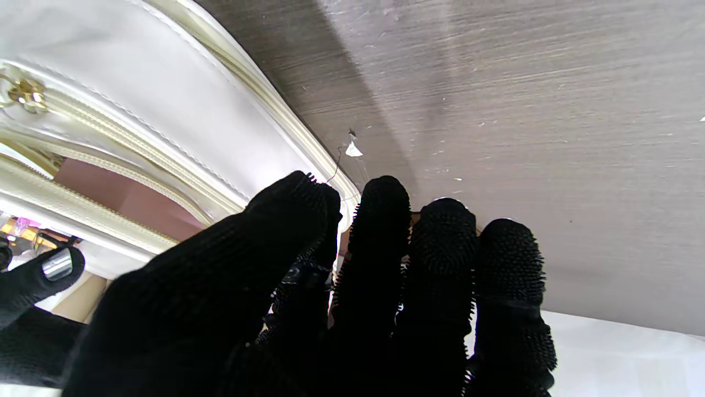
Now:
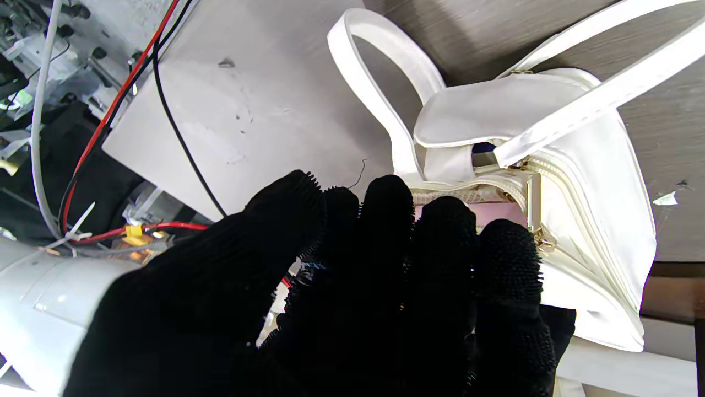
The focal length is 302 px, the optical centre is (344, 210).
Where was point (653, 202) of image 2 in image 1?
[344, 152]
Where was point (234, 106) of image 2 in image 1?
out of view
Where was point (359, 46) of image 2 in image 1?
out of view
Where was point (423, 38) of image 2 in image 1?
out of view
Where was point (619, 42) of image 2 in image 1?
out of view
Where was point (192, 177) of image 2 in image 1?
out of view
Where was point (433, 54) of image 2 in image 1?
out of view
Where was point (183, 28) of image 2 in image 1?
out of view
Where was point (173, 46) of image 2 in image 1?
out of view
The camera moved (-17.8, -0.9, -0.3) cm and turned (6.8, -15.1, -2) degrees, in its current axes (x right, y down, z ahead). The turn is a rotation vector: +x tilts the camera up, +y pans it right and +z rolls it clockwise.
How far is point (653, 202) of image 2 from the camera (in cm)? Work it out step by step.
Match in image 1: (344, 152)
Lens distortion: small
Corrected for the turn = (344, 152) rotated by (-6.8, 15.1, 2) degrees = (426, 189)
Disparity in x = 426 - 653 = -227 px
Pixels from centre = 426 - 344 = 82 px
Depth = (focal length * move right - pixels from centre * move ahead) / disparity = (302 * (-17.8) - 82 * (-0.3)) / (-227) = (-5375.6 - (-24.6)) / (-227) = -5351 / (-227) = 23.6 cm
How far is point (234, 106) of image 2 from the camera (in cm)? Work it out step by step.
Match in image 1: out of view, so can't triangulate
Depth by eye ≈ 37.0 cm
